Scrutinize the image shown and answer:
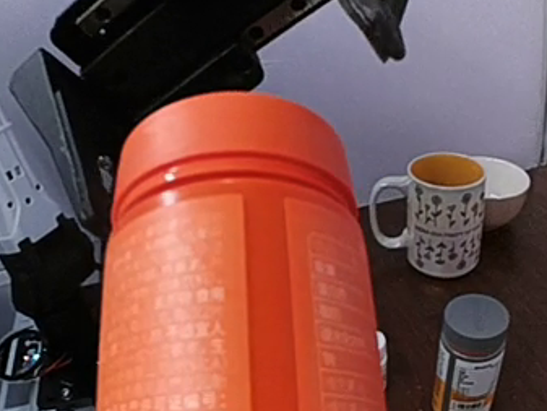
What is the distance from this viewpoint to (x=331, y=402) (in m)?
0.07

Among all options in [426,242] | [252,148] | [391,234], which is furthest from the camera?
[391,234]

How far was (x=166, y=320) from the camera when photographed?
0.08 meters

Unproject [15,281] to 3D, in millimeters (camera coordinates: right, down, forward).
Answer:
(-247, 71, 484)

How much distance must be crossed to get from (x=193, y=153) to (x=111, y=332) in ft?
0.11

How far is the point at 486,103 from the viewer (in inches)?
32.21

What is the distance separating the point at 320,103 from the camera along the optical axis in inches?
29.77

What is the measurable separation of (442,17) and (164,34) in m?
0.65

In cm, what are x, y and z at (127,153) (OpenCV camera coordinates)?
(-2.8, -1.0, 10.3)

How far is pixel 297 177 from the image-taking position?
3.64 inches

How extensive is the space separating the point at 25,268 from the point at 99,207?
37.7 cm

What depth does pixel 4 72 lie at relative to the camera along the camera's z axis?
0.63 meters

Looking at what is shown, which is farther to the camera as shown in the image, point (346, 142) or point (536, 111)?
point (536, 111)

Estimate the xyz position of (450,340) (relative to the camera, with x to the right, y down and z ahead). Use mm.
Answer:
(134, 99, 392)

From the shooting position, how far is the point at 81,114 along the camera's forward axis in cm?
16.9

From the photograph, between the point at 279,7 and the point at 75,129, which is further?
the point at 279,7

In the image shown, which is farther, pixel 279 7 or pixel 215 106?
pixel 279 7

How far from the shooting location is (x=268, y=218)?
0.281ft

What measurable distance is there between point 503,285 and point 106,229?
1.783 feet

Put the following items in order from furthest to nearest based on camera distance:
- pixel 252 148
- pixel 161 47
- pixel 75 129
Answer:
pixel 161 47
pixel 75 129
pixel 252 148

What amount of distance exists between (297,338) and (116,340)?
0.094 feet

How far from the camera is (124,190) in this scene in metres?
0.10

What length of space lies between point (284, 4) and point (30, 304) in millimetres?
414
